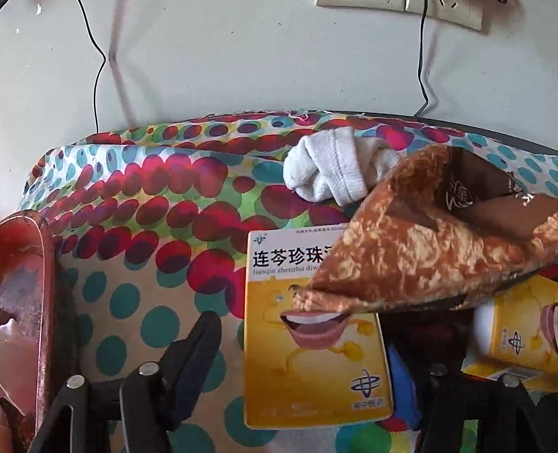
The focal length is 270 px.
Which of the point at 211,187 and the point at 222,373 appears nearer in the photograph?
the point at 222,373

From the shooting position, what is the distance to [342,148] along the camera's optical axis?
140 mm

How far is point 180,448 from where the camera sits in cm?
8.6

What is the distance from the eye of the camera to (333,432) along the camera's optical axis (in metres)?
0.09

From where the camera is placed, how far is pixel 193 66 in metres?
0.26

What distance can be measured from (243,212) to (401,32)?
23.1cm

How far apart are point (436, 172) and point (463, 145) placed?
0.18 m

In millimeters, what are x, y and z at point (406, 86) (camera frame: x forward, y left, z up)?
(237, -132, 152)

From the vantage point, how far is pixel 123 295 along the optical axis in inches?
5.74

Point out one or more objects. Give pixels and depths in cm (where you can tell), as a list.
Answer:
- white sock [333, 171]: 14.0 cm
- brown foil bag [443, 242]
- red tray [40, 290]

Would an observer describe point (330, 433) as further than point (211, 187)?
No

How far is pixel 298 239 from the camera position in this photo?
0.403ft

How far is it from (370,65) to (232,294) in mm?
249

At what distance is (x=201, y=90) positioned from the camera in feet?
0.91

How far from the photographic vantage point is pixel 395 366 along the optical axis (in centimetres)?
7.8

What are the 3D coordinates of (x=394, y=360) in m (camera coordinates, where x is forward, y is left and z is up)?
(0.079, -0.040, -0.046)

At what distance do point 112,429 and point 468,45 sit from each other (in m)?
0.41

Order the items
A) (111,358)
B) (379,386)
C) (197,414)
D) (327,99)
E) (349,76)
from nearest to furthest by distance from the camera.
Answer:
(379,386) → (197,414) → (111,358) → (349,76) → (327,99)
